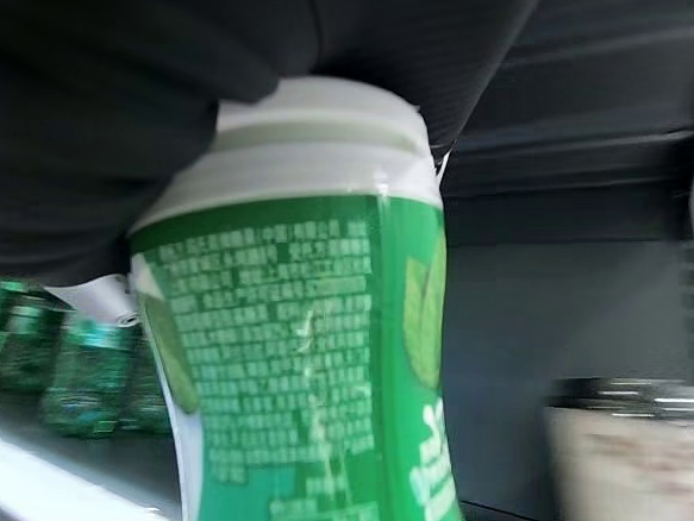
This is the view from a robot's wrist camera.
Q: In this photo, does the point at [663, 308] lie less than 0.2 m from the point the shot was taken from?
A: no
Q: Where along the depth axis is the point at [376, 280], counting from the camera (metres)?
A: The point at [376, 280] sits 0.065 m from the camera.
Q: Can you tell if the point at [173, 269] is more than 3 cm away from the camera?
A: yes
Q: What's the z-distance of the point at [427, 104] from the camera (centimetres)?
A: From the viewpoint of this photo, the point at [427, 104] is 7.3 cm away.
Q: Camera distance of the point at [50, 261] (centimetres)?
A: The point at [50, 261] lies at roughly 6.5 cm from the camera.
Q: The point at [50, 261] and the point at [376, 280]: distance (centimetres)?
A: In the real scene, the point at [50, 261] and the point at [376, 280] are separated by 5.8 cm, point to point.
